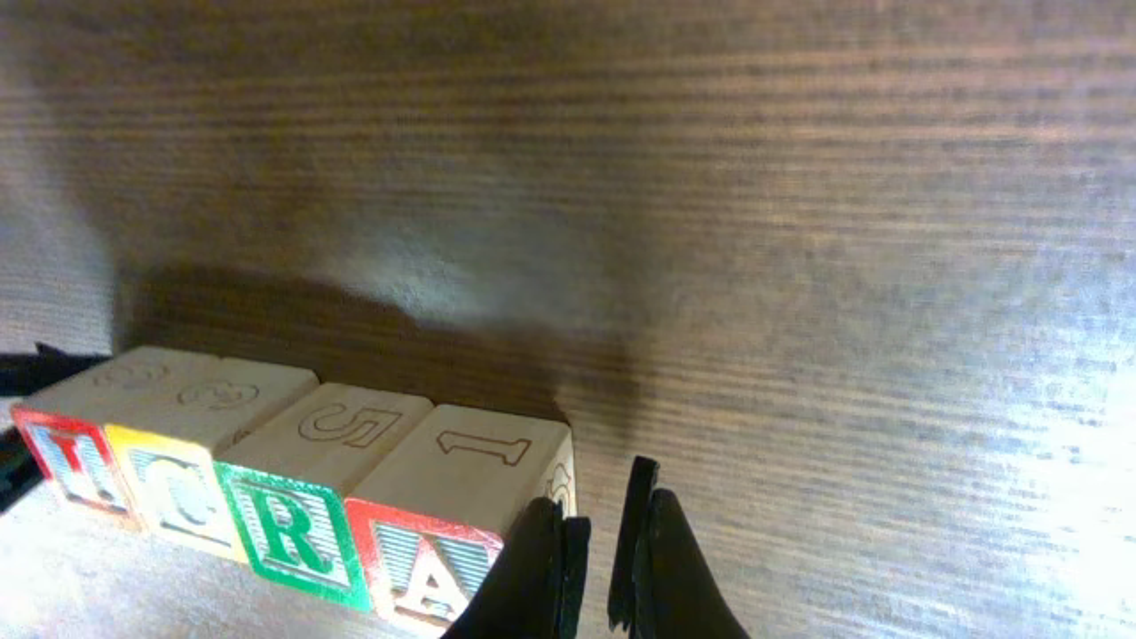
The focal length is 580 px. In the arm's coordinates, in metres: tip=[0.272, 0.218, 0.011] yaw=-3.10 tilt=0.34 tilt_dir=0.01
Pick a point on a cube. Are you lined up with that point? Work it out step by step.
Cube: pixel (167, 437)
Spot straight below the gripper: (599, 455)
Offset right in the picture ≈ -0.077 m
Offset up in the picture ≈ 0.004 m
Picture right, in the arm's axes = (cos(yaw), sin(yaw)) = (cos(-3.10), sin(-3.10)) = (-0.999, -0.042)
Picture up, in the arm's axes = (-sin(yaw), cos(yaw)) = (0.042, -0.999)
Move = offset right × picture right + offset up × picture up = -0.077 × (-0.999, -0.042) + 0.004 × (0.042, -0.999) = (0.077, -0.001) m
Target = tip + move = (0.272, 0.218) + (0.077, -0.001) = (0.349, 0.217) m
Length of the move = √(0.077² + (-0.001)²) = 0.077 m
Lined up (within 0.02 m)? 0.077 ≥ 0.02, so no
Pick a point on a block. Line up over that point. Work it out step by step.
Block: pixel (293, 467)
Spot straight below the gripper: (599, 455)
Offset right in the picture ≈ -0.049 m
Offset up in the picture ≈ 0.004 m
Picture right, in the arm's axes = (cos(yaw), sin(yaw)) = (cos(-3.10), sin(-3.10)) = (-0.999, -0.042)
Picture up, in the arm's axes = (-sin(yaw), cos(yaw)) = (0.042, -0.999)
Move = offset right × picture right + offset up × picture up = -0.049 × (-0.999, -0.042) + 0.004 × (0.042, -0.999) = (0.049, -0.002) m
Target = tip + move = (0.272, 0.218) + (0.049, -0.002) = (0.321, 0.216) m
Length of the move = √(0.049² + (-0.002)²) = 0.049 m
Lined up before the move (within 0.02 m)? 0.049 ≥ 0.02, so no
